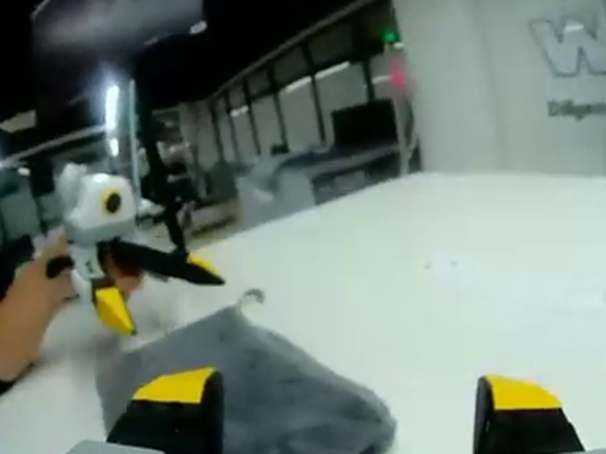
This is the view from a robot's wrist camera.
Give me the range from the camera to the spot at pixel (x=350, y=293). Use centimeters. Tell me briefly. 39.1 cm, roughly.
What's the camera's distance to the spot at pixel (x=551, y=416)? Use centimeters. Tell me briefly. I'd estimate 6.2 cm.
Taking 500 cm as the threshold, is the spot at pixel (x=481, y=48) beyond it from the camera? nope
